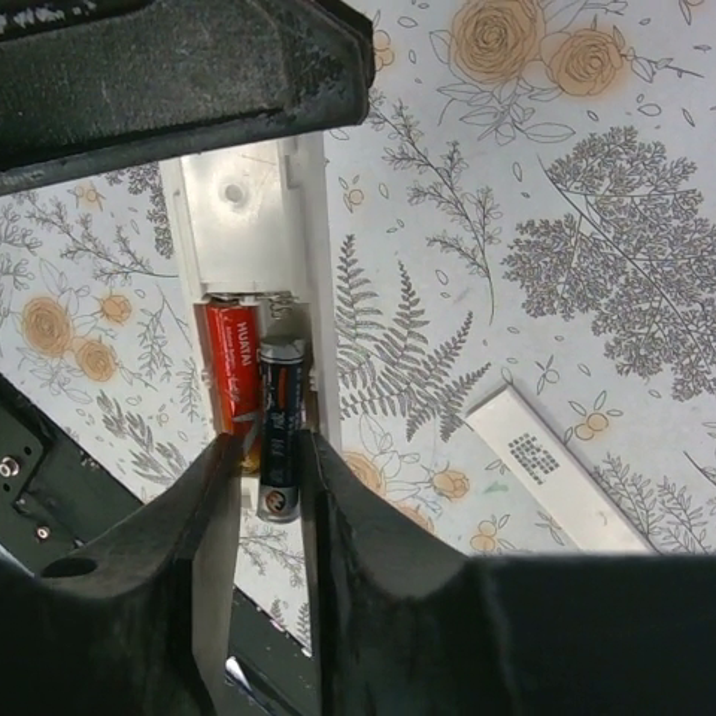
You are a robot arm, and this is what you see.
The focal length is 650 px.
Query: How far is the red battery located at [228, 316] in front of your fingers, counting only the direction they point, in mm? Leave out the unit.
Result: 11
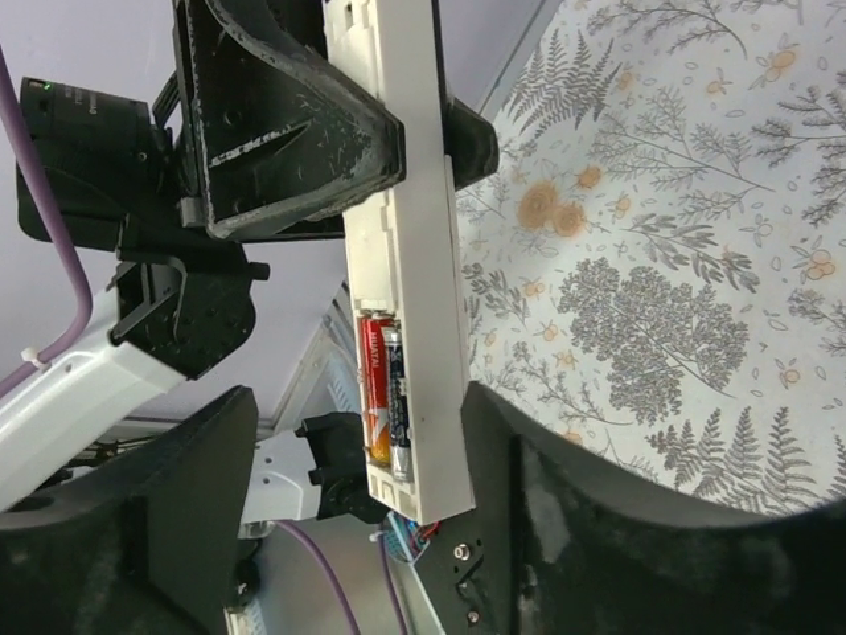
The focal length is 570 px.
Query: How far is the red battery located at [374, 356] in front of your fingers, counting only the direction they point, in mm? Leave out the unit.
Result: 17
